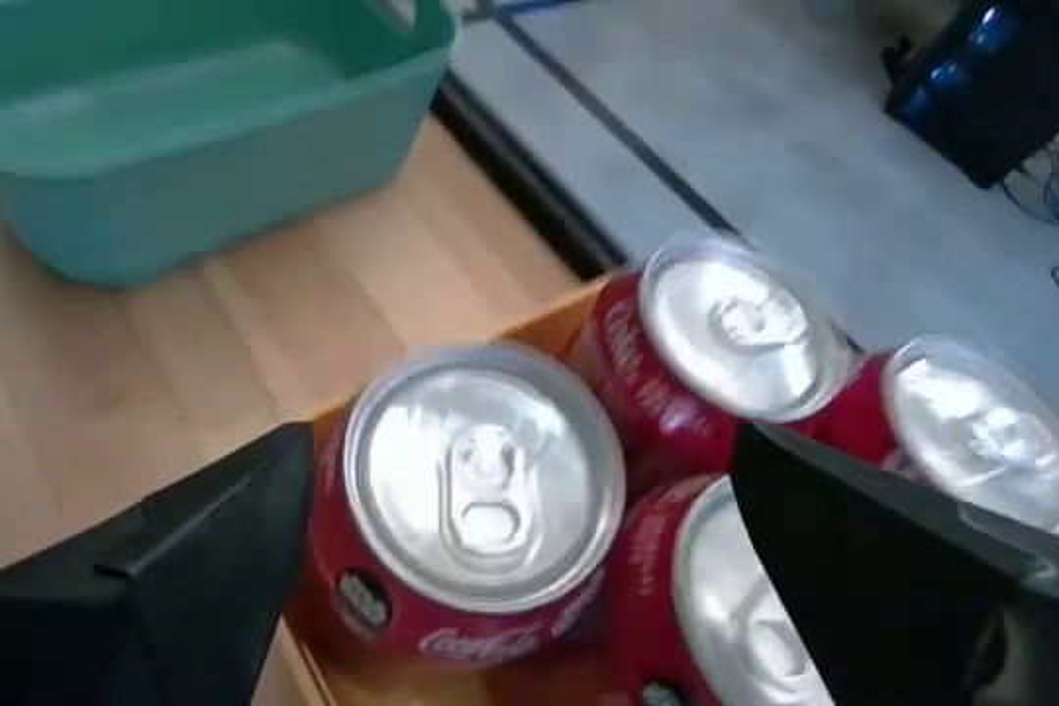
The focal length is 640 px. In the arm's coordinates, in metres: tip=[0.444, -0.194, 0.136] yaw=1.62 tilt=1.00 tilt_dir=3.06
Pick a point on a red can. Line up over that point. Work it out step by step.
Red can: at (467, 491)
Spot straight below the gripper: (512, 496)
Gap right in the picture ≈ -0.009 m
Gap up in the picture ≈ 0.000 m
Picture right, in the arm's axes = (cos(yaw), sin(yaw)) = (cos(1.62), sin(1.62)) = (-0.049, 0.999)
Picture up, in the arm's axes = (-sin(yaw), cos(yaw)) = (-0.999, -0.049)
Move = gap right × picture right + gap up × picture up = -0.009 × (-0.049, 0.999) + 0.000 × (-0.999, -0.049) = (0.000, -0.009) m
Goal = tip + move = (0.444, -0.194) + (0.000, -0.009) = (0.444, -0.203) m
Length of the move = √(0.000² + (-0.009)²) = 0.009 m
Lined up before the move (within 0.02 m)? 0.009 < 0.02, so yes
